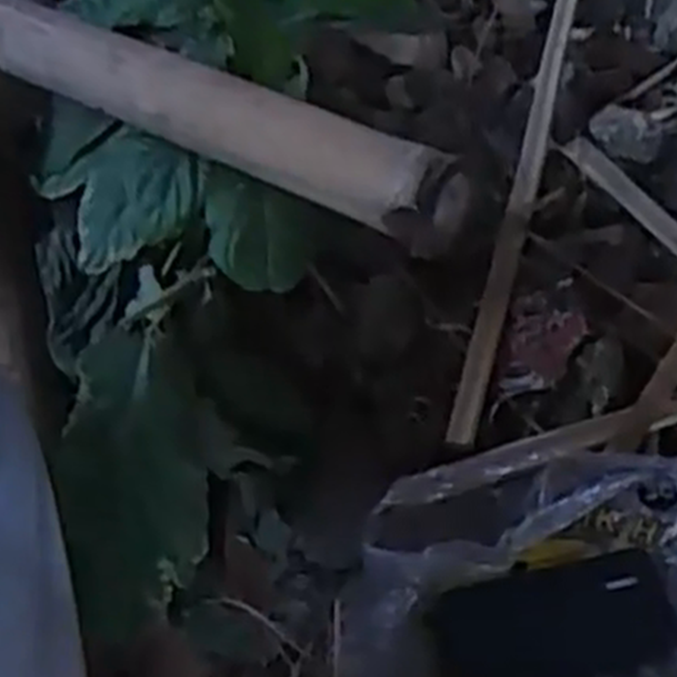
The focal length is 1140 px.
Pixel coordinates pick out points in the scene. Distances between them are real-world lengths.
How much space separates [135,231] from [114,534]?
210 mm

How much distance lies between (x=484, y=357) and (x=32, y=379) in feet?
1.184

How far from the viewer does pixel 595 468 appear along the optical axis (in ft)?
2.751

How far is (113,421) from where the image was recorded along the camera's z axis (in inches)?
26.94

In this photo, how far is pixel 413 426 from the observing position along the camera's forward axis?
2.881 feet

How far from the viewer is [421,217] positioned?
634 millimetres

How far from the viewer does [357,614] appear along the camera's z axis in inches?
30.47

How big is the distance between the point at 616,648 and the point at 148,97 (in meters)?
0.485

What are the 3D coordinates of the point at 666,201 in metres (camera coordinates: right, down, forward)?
(0.310, -0.129, 1.087)

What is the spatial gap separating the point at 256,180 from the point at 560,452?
0.314 meters

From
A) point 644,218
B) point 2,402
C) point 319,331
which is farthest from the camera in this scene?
point 644,218

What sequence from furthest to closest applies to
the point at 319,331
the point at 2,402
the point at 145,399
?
the point at 319,331 > the point at 145,399 > the point at 2,402

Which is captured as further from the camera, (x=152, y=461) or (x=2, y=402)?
(x=152, y=461)

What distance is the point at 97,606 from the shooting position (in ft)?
2.225

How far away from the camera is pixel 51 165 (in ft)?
2.741

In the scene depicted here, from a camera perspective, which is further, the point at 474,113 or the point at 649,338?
the point at 474,113

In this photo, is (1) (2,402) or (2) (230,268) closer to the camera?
(1) (2,402)

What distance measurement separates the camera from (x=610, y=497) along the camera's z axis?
0.813m

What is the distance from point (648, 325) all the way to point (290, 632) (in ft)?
1.348

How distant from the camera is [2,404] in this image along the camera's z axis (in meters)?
0.597

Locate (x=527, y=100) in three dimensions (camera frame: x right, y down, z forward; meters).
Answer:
(0.183, -0.230, 1.119)

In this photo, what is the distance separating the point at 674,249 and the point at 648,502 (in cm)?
29.5

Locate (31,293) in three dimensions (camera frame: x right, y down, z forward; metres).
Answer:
(-0.213, -0.031, 0.795)
